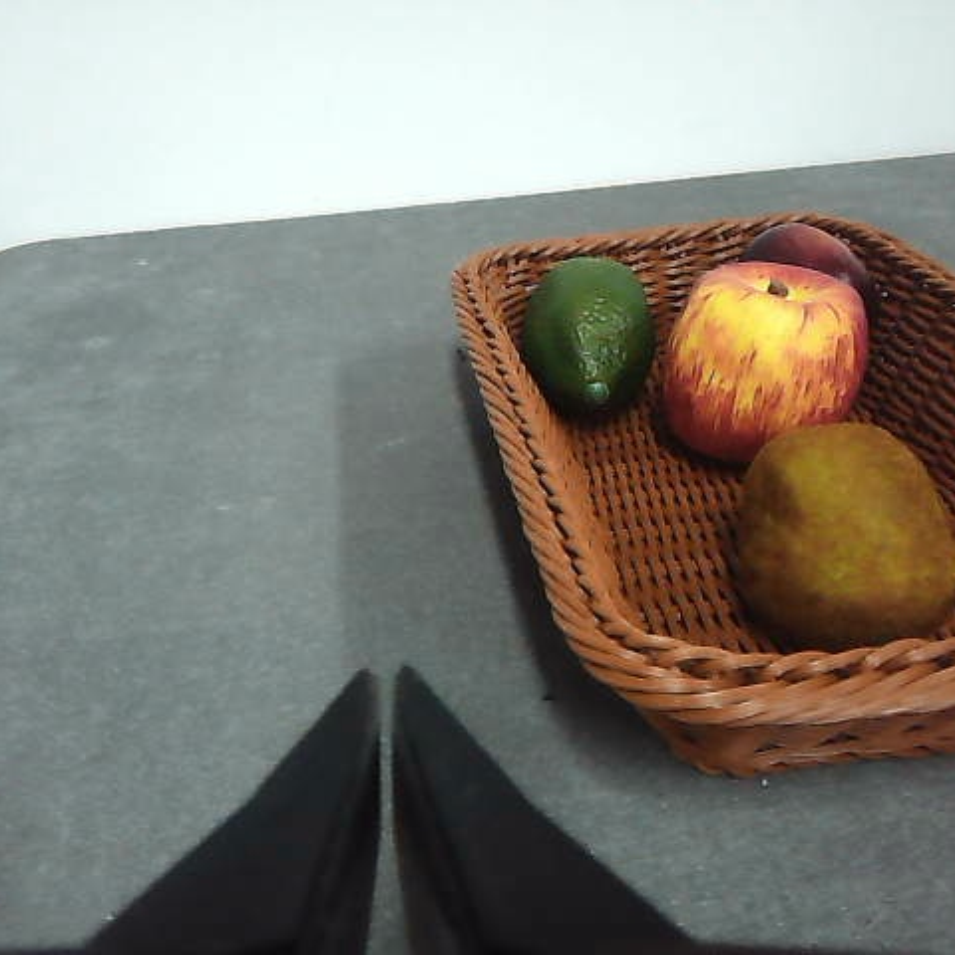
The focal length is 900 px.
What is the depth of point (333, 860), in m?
0.08
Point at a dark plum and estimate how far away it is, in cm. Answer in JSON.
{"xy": [810, 247], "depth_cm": 36.9}
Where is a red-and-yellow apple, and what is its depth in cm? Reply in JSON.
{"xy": [764, 357], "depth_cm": 30.9}
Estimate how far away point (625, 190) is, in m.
0.70
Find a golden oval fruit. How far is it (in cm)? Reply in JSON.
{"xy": [844, 534], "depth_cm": 24.6}
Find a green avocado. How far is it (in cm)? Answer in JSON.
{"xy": [591, 331], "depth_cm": 36.0}
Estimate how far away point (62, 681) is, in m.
0.29
